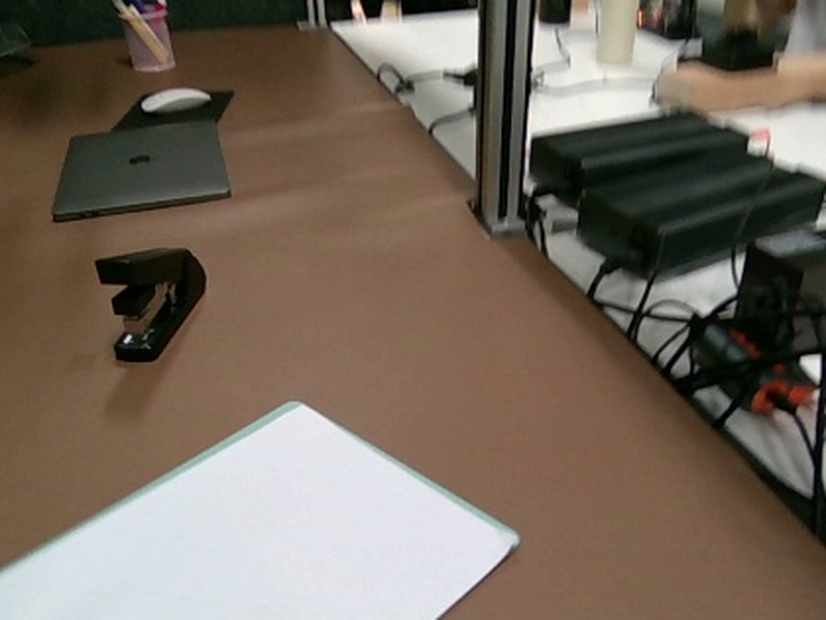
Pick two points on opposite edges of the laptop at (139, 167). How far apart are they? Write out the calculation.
True size ≈ 21.0 cm
Edge pixels: (60, 179), (222, 156)
Size in the image = √((222 - 60)² + (179 - 156)²) = 164 px
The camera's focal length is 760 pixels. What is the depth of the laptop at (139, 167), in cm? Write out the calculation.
Distance = focal length · true size / size in the image = 760 · 21.0 / 164 = 97.3 cm
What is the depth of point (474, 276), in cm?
75.3
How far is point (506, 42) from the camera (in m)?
0.746
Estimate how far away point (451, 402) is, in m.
0.590
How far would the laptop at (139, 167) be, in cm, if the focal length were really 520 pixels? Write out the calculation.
Distance = focal length · true size / size in the image = 520 · 21.0 / 164 = 66.6 cm
